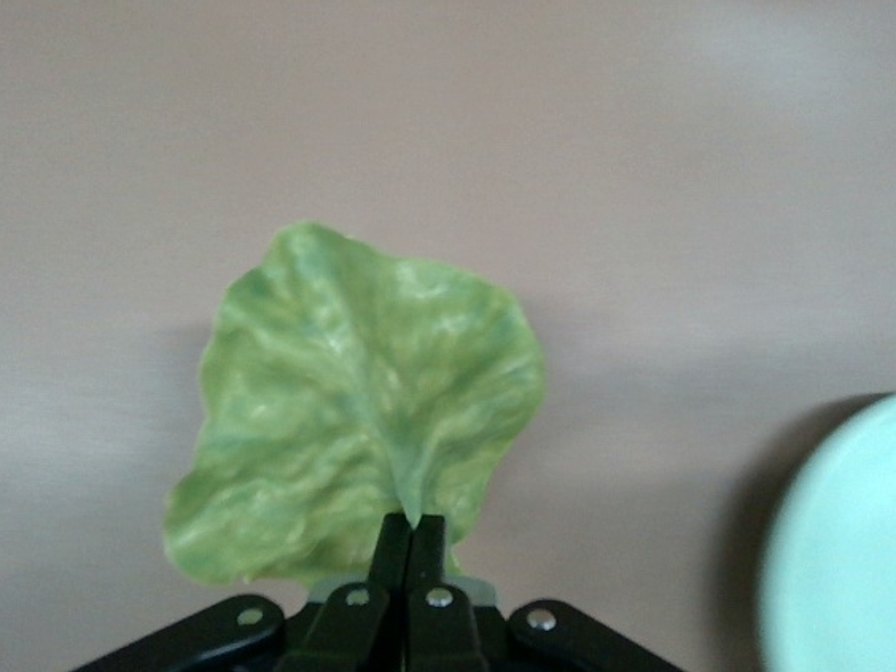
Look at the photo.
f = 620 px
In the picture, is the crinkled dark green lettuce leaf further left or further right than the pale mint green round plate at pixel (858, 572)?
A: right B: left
B
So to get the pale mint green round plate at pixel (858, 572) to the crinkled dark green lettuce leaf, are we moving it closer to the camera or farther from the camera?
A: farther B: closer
B
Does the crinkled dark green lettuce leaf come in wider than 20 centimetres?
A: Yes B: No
B
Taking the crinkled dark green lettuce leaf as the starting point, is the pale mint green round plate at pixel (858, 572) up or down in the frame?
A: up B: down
B
